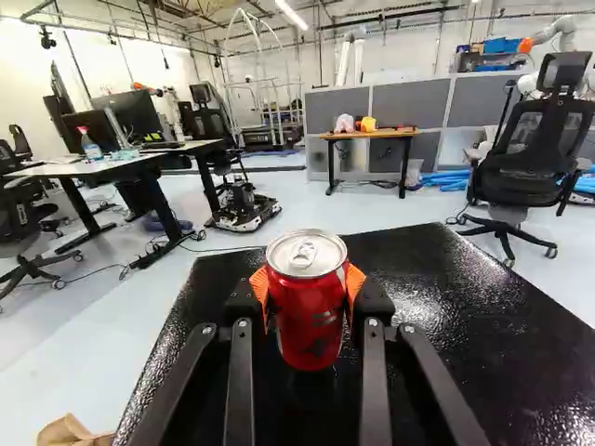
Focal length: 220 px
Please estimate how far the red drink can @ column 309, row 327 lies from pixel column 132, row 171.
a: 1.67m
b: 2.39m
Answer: a
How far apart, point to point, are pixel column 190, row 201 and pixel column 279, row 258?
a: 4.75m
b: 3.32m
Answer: b
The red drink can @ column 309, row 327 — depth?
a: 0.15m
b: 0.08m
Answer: a
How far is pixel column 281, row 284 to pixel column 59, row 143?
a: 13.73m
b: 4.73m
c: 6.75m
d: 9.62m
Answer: c
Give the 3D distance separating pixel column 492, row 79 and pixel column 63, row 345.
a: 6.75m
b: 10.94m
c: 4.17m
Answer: c
